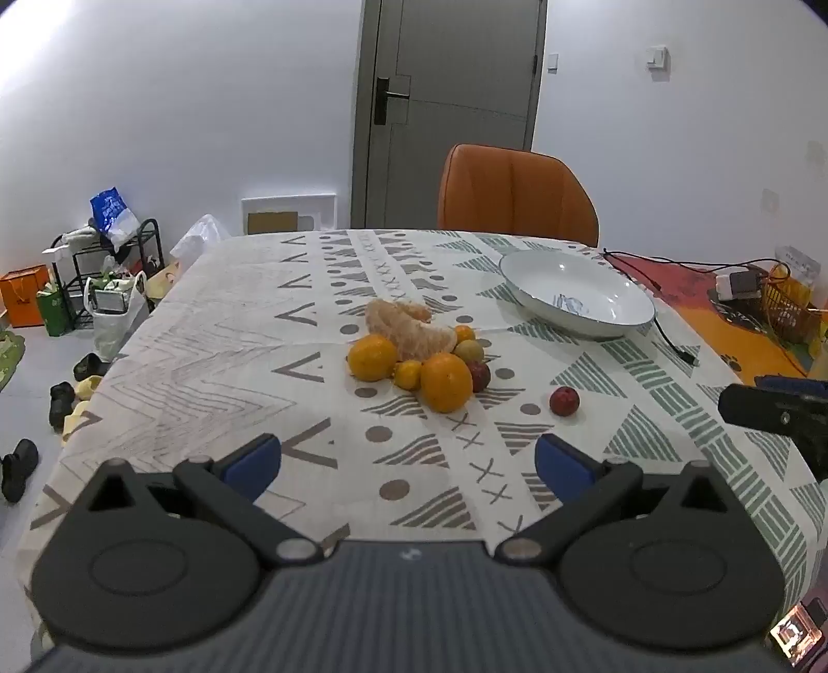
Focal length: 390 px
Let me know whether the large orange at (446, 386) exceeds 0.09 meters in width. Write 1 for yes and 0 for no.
0

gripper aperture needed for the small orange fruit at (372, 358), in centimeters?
4.0 centimeters wide.

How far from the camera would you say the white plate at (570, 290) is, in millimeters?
Its depth is about 491 millimeters.

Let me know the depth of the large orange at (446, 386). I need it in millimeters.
It's 277 millimeters away.

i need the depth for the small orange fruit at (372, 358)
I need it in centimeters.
Roughly 30.1 centimeters from the viewpoint.

